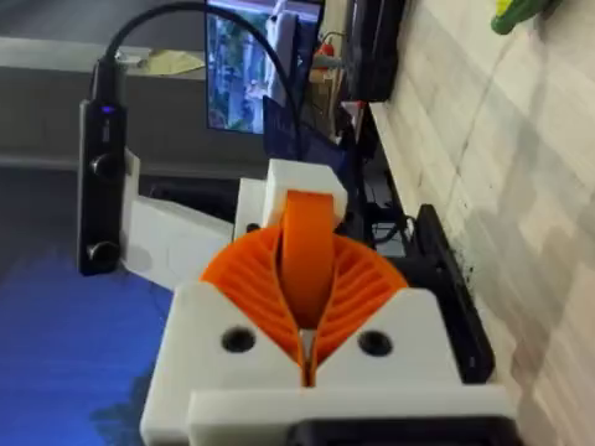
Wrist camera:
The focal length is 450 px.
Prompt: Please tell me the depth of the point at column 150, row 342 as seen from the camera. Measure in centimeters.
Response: 246.6

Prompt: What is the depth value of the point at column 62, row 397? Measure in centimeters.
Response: 219.9

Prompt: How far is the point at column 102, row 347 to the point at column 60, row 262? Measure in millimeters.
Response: 689

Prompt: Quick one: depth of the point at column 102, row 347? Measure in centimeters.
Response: 240.4

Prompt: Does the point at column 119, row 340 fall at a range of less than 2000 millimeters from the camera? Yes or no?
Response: No

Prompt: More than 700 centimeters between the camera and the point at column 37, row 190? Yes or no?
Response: No

